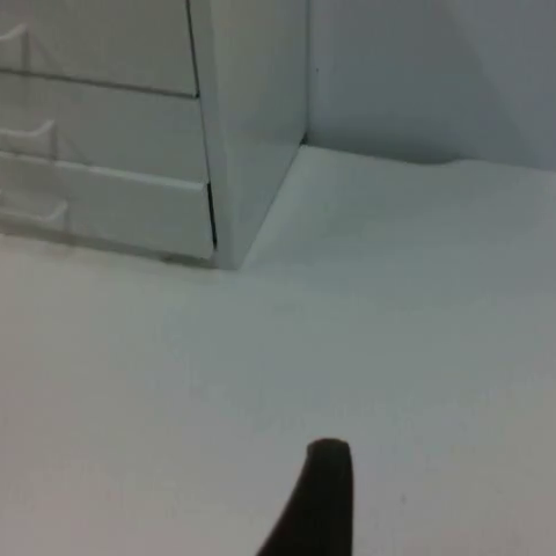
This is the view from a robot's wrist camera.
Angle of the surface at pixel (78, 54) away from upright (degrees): 1
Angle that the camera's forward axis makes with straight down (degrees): 49
